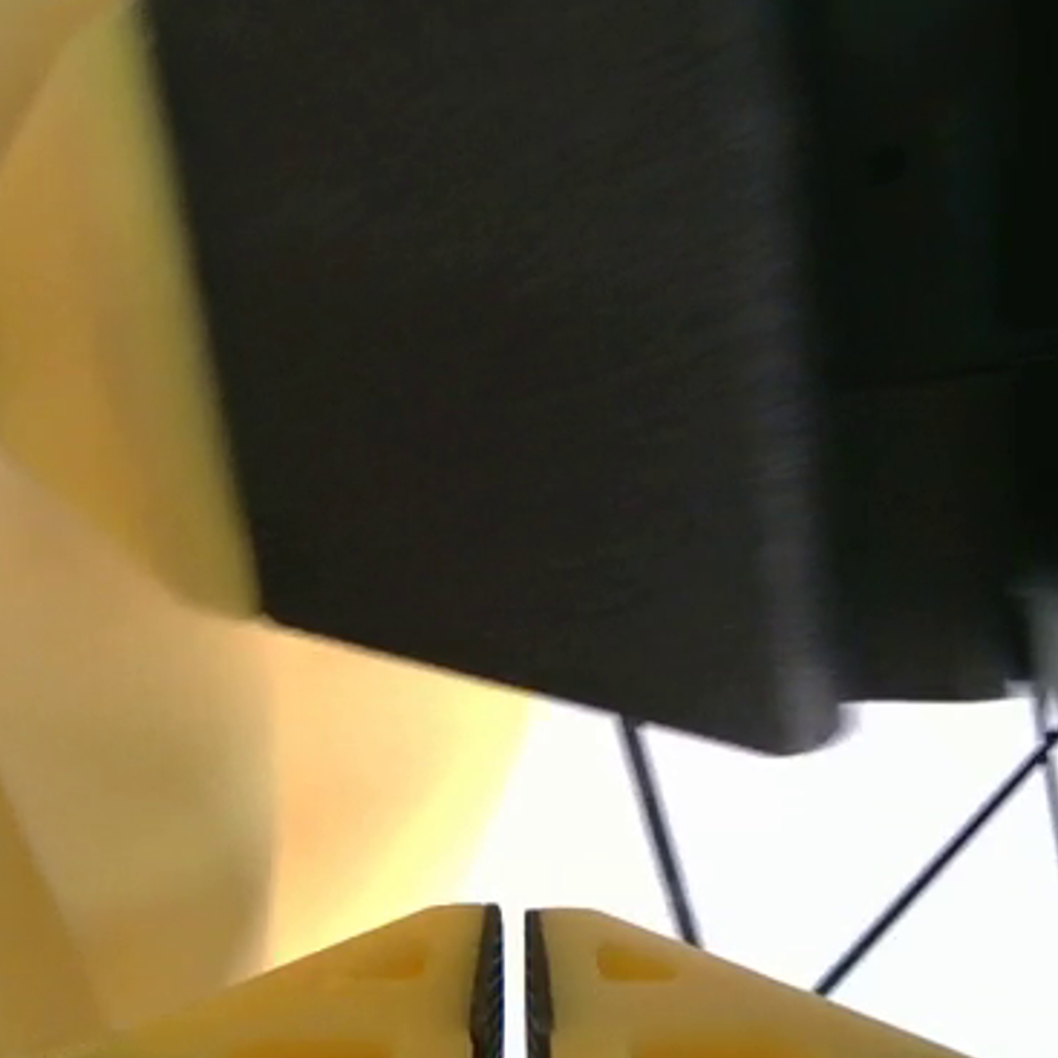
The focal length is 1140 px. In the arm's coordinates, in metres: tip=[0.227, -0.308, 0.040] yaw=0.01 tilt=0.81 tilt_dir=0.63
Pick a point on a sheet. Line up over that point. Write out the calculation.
Sheet: at (18, 569)
Going straight down, the gripper lands at: (307, 864)
Error right in the image: about -0.029 m
Error up in the image: about 0.031 m
Image right, in the arm's axes = (cos(yaw), sin(yaw)) = (cos(0.01), sin(0.01)) = (1.000, 0.010)
Image up, in the arm's axes = (-sin(yaw), cos(yaw)) = (-0.010, 1.000)
Move = error right * image right + error up * image up = -0.029 * (1.000, 0.010) + 0.031 * (-0.010, 1.000) = (-0.029, 0.031) m
New position = tip + move = (0.227, -0.308) + (-0.029, 0.031) = (0.198, -0.277) m
Distance to move = sqrt((-0.029)^2 + 0.031^2) = 0.042 m
Already lined up (within 0.02 m)? 0.042 >= 0.02, so no
